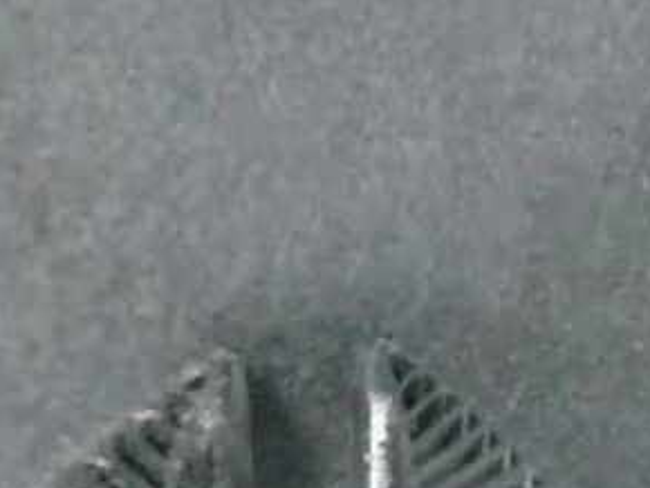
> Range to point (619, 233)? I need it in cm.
12.9 centimetres
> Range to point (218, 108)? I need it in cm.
12.3 centimetres
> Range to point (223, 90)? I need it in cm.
12.3 centimetres
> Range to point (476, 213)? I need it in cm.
12.7 centimetres
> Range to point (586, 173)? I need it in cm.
12.8 centimetres
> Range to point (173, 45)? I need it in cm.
12.2 centimetres
